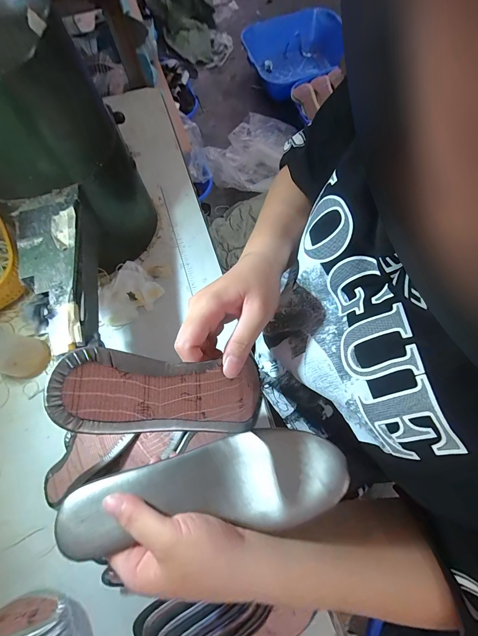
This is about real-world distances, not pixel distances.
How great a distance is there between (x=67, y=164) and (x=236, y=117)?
1538 mm

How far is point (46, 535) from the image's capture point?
406 mm

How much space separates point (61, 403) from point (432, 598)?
0.332 metres

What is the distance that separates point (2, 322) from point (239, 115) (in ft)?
5.287

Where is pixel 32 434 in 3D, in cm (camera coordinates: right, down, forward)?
(-31.5, 17.8, 45.3)

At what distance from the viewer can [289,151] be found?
0.375 m

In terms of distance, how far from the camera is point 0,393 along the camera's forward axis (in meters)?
0.476

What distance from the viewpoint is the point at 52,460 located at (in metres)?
0.440

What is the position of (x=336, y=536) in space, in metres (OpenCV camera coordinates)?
(0.082, 0.183, 0.247)

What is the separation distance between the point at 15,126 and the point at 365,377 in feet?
1.368

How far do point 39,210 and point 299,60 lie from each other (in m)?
1.865

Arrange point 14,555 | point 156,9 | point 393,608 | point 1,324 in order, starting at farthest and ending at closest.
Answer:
point 156,9 → point 1,324 → point 14,555 → point 393,608

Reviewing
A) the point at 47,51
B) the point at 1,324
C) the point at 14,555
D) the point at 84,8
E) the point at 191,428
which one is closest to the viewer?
the point at 191,428

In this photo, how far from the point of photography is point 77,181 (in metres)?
0.382

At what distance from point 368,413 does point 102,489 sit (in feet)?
0.730

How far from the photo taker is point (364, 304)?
0.806 feet

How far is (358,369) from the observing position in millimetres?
227

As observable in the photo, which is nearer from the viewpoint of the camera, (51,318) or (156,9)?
(51,318)

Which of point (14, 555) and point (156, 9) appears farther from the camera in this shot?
point (156, 9)

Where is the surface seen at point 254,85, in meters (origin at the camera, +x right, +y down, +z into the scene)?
(0.086, -1.305, 1.656)

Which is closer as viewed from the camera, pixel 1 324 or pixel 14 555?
pixel 14 555

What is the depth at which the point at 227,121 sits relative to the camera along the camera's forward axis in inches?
62.29

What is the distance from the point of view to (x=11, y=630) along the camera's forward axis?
32.3cm
